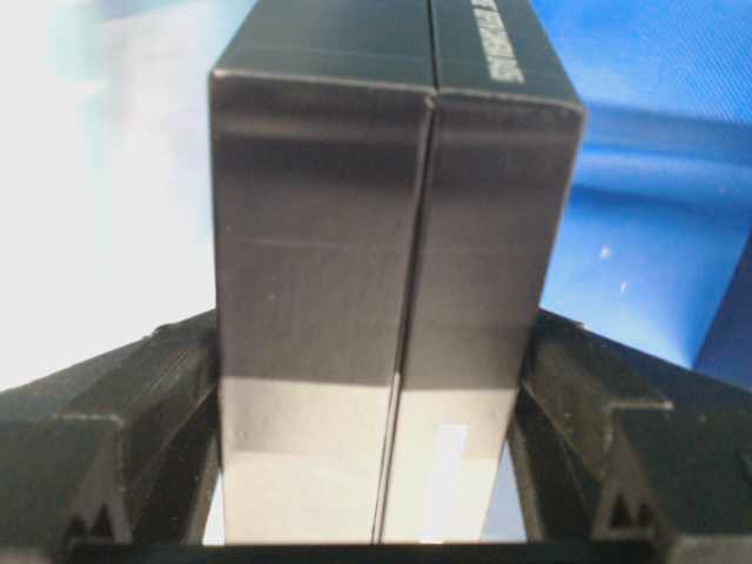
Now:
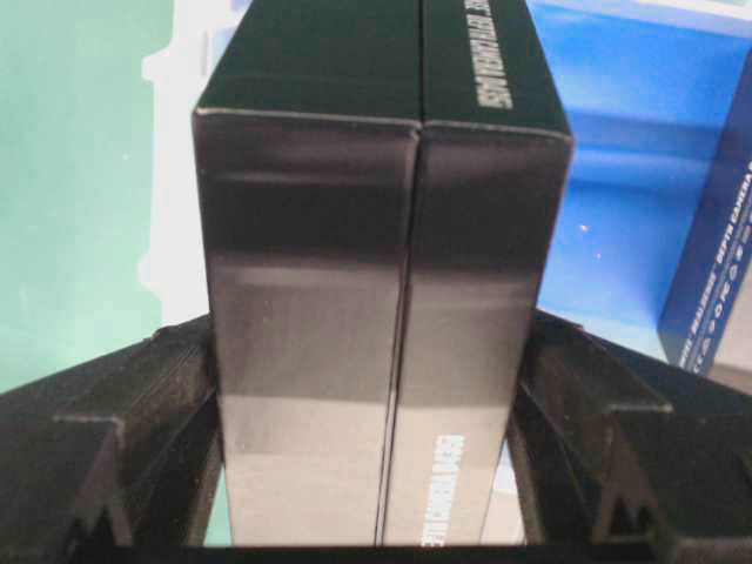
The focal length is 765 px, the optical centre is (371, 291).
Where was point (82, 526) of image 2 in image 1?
on the gripper
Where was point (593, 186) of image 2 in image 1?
[621, 198]
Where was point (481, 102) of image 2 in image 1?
moved
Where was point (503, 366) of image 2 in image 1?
moved
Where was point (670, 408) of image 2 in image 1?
on the gripper
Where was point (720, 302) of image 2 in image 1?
out of view
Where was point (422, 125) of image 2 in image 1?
moved
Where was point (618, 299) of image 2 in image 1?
[644, 336]
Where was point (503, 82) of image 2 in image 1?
moved
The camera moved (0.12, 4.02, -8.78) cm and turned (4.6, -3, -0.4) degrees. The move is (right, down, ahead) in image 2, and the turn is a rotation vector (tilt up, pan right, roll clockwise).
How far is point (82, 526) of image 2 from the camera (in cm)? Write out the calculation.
Match in image 1: it moves with the camera, so can't triangulate
Depth ≈ 8.4 cm
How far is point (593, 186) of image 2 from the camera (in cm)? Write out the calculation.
Match in image 1: (621, 198)
Lens distortion: small
Without the rotation = (621, 198) rotated by (-4.6, 3, 0.4) degrees = (665, 261)
Parallax in y = 261 - 186 = 75 px
Pixels from centre = 261 - 291 = -30 px
Depth = (focal length × move down - pixels from centre × move ahead) / parallax = (765 × 4.02 - (-30) × (-8.78)) / 75 = (3075.3 - 263.4) / 75 = 2811.9 / 75 = 37.5 cm
